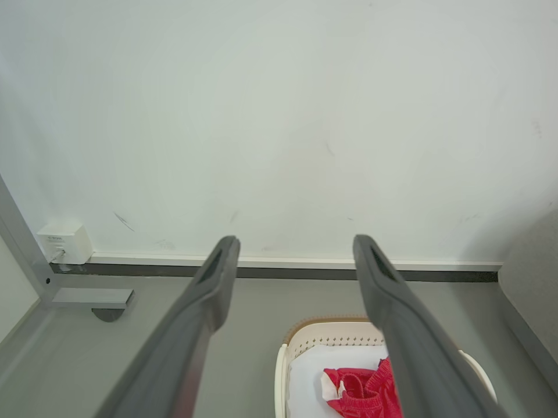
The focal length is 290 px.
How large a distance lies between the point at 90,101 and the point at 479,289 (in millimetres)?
1031

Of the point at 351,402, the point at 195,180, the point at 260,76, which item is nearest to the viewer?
the point at 351,402

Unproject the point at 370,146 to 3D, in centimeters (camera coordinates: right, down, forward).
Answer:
(19.1, -13.1, 58.8)

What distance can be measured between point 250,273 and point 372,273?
0.706m

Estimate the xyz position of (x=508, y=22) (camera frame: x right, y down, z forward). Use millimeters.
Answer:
(397, -325, 468)

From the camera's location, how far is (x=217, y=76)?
1.738 ft

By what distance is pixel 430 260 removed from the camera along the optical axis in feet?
2.430

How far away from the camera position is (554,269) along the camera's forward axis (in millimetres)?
478

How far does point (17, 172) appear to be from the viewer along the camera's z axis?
637mm

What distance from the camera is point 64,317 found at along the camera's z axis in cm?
66.0

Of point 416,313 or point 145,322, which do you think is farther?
point 145,322

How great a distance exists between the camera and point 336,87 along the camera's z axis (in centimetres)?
53.4

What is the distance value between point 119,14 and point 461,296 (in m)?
0.974

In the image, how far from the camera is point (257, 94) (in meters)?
0.544

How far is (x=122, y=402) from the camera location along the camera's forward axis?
5.2 centimetres

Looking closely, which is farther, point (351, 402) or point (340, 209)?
point (340, 209)

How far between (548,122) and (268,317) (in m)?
0.737

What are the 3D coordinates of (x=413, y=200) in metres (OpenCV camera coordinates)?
(0.315, -0.020, 0.650)

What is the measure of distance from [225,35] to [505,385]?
862mm

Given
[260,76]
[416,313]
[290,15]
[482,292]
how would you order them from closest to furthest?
1. [416,313]
2. [290,15]
3. [260,76]
4. [482,292]

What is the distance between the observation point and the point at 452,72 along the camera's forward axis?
1.683 feet

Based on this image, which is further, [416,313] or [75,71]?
[75,71]

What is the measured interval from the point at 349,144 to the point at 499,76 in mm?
300
